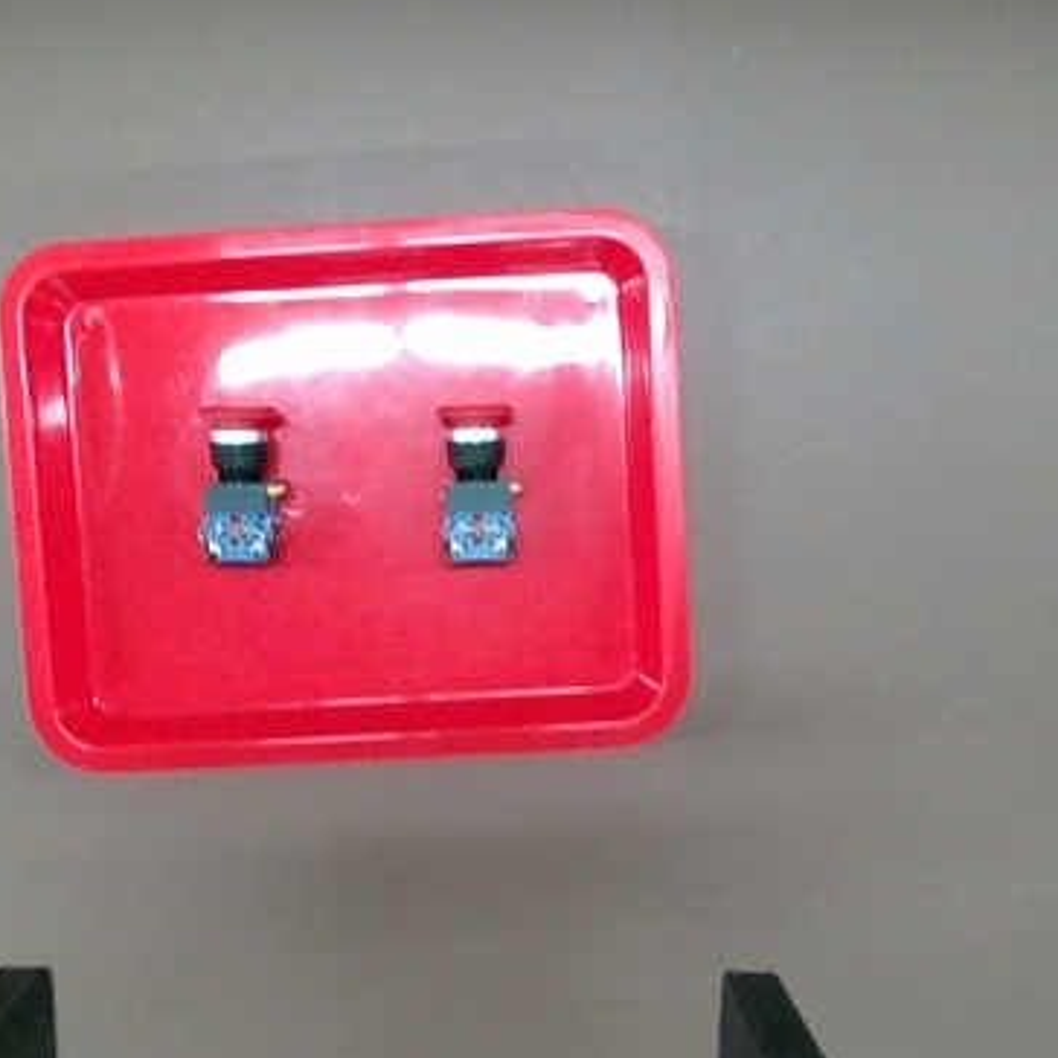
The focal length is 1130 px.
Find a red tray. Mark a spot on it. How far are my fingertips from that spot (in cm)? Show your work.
Where the fingertips would meet: pixel (391, 996), depth ≈ 16.4 cm
Red tray: pixel (358, 646), depth ≈ 58.9 cm
Forward = object depth − fingertip depth = 58.9 − 16.4 = 42.5 cm
Right of the fingertips ≈ -4.4 cm
Down from the fingertips ≈ -2.3 cm
Straight-line distance = √(forward² + right² + down²) = √(42.5² + (-4.4)² + (-2.3)²) = 42.8 cm
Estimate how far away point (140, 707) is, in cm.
59.3
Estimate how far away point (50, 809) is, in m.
0.598
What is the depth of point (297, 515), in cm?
58.5
